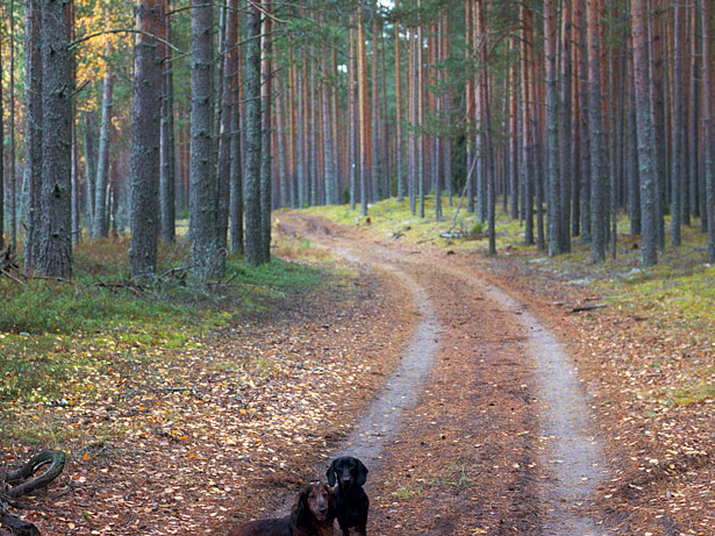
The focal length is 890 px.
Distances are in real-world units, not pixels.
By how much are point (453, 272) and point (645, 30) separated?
8.74m

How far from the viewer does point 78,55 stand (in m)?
27.1

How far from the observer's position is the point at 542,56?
3442 cm

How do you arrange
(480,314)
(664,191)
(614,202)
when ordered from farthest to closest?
1. (664,191)
2. (614,202)
3. (480,314)

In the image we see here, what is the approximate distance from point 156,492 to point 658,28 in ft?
96.1

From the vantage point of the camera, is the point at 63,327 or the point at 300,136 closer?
the point at 63,327

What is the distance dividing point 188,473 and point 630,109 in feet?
91.5

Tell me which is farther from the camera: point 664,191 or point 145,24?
point 664,191

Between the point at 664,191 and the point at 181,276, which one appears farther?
the point at 664,191

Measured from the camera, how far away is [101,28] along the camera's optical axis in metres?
27.1

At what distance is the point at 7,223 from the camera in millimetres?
45611

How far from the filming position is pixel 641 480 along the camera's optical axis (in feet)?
27.7

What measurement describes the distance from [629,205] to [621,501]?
28404 millimetres

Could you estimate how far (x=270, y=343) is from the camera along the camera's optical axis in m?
14.6

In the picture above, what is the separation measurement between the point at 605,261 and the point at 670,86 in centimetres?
1138

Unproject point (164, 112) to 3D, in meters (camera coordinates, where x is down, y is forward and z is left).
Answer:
(-5.12, 28.68, 6.34)

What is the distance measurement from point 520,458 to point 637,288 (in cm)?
1363

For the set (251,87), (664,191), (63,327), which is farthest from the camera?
(664,191)

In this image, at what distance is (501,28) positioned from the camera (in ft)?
102

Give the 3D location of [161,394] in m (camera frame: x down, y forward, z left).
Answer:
(1.49, 10.30, 2.30)

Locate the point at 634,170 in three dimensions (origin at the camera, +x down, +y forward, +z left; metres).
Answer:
(-3.53, 33.09, -9.86)

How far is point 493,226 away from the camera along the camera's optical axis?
31.9 m

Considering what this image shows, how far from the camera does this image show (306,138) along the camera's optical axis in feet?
196
